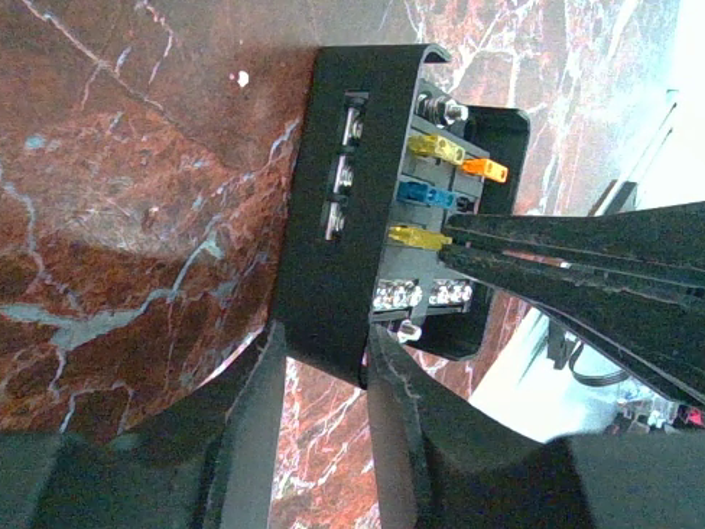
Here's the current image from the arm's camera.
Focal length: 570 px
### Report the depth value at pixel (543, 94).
approx. 29.6 cm

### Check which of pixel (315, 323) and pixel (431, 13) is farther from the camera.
pixel (431, 13)

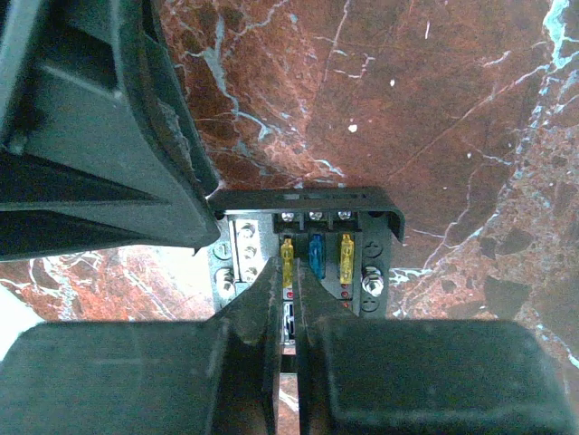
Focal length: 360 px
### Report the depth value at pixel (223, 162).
approx. 16.7 cm

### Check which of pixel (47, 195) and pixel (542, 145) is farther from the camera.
pixel (542, 145)

